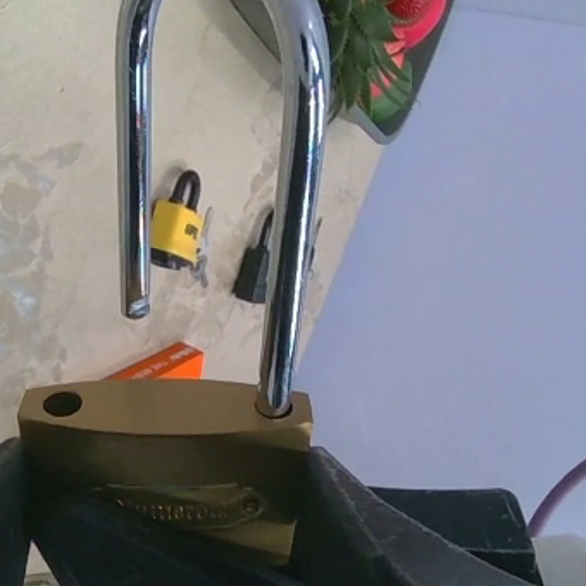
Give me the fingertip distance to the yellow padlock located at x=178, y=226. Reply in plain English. That's about 32 centimetres.
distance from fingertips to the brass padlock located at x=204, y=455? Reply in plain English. Roughly 2 centimetres.
